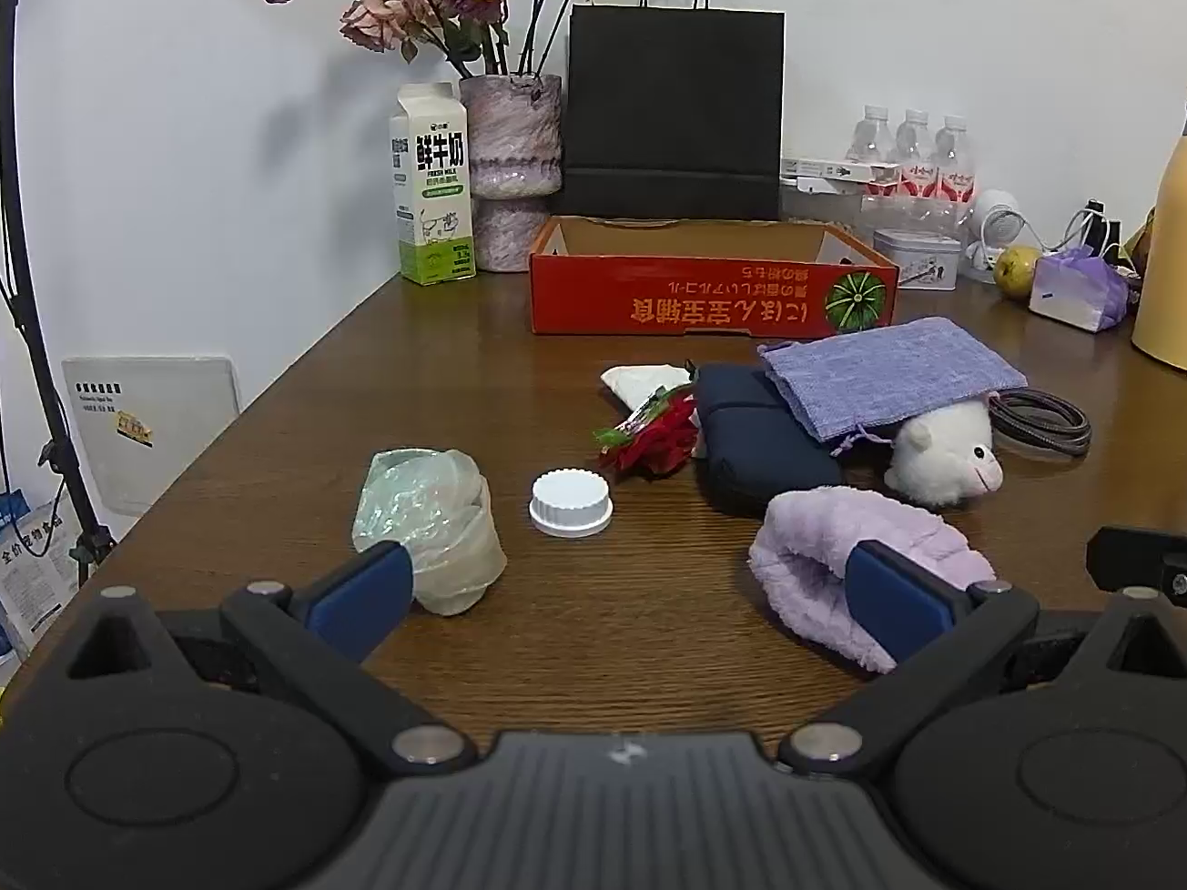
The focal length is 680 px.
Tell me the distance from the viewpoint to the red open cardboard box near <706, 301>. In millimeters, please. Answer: 579 mm
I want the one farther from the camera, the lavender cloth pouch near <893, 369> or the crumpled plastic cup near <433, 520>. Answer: The lavender cloth pouch
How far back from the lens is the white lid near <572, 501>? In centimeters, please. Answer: 31.8 cm
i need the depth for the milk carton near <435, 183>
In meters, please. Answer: 0.724 m
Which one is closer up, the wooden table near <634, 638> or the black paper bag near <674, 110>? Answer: The wooden table
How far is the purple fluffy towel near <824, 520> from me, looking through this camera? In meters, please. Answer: 0.239 m
